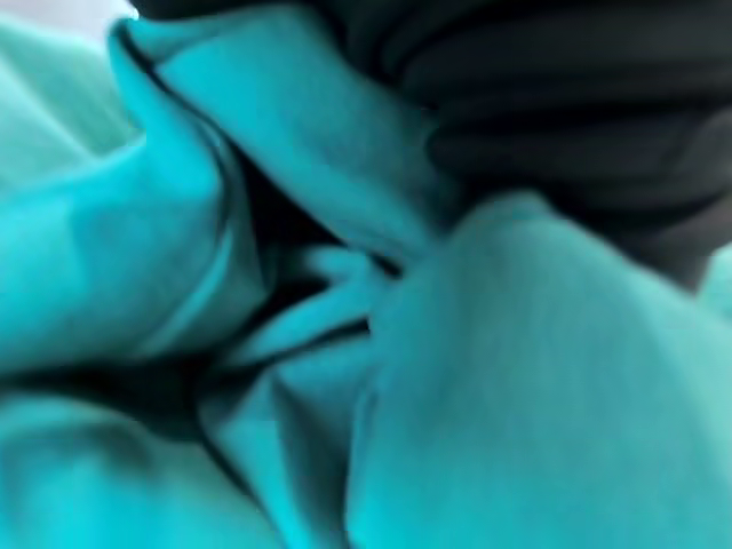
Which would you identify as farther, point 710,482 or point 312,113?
point 312,113

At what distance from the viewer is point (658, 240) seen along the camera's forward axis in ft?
0.201

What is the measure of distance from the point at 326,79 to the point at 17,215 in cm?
6.4

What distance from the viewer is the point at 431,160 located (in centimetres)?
6.6

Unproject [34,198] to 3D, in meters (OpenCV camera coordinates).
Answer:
(-0.066, -0.019, 0.070)

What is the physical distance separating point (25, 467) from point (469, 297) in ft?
0.291

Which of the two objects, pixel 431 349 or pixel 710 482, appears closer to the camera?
pixel 710 482

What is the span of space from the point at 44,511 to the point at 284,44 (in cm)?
9.5

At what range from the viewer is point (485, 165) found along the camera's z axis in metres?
0.061

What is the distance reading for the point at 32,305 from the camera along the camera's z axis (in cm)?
6.7

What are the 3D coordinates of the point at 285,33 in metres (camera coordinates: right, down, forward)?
(-0.015, -0.045, 0.062)

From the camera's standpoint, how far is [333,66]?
0.210 ft

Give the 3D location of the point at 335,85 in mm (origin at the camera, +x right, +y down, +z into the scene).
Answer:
(-7, -38, 65)

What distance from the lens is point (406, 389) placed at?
0.062m

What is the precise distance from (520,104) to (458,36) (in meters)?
0.014

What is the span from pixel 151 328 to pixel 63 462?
3.0 centimetres

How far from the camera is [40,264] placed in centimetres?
6.6

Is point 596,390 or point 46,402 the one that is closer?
point 596,390

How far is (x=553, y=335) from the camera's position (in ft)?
0.167

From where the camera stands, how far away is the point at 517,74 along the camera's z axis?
5.2 centimetres
